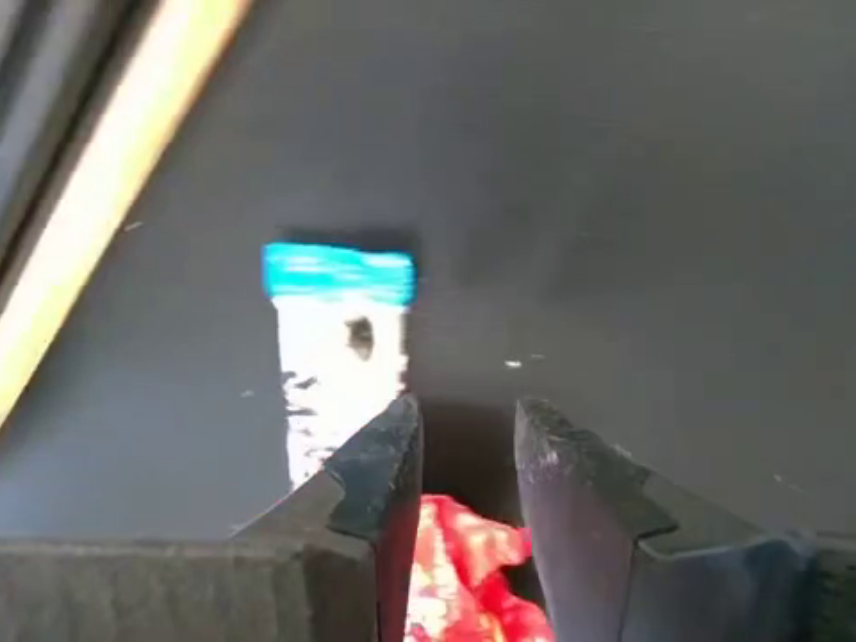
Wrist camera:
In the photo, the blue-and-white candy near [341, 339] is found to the left of the gripper.
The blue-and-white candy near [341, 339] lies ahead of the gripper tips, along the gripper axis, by 0.032 metres.
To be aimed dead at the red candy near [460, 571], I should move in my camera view down.
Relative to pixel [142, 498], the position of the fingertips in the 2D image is higher.
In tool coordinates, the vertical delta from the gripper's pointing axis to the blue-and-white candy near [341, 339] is 0.005 metres up.
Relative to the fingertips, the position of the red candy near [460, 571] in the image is lower.
